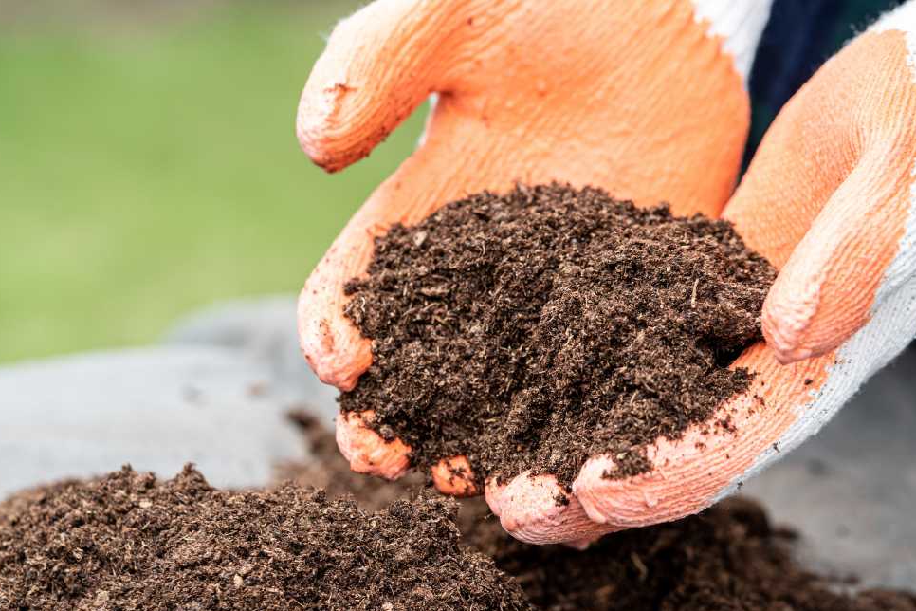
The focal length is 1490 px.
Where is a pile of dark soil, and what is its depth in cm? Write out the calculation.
Position in the image: (553, 328)
Edges: (375, 352), (760, 304)
Size in the image = sqrt((760 - 375)^2 + (352 - 304)^2) = 388 px
Physical size ≈ 11.5 cm
Distance from the camera = focal length * physical size / size in the image = 1490 * 11.5 / 388 = 44.2 cm
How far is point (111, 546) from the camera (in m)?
0.428
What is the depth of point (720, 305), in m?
0.416
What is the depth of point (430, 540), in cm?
43.3
